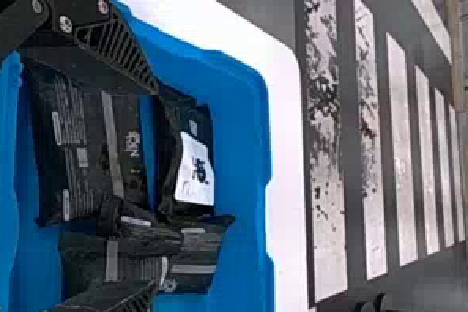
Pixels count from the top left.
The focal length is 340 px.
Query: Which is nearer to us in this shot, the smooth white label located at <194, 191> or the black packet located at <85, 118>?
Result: The black packet, I think.
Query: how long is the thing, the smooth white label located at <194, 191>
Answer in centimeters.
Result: Estimated 6.0 cm.
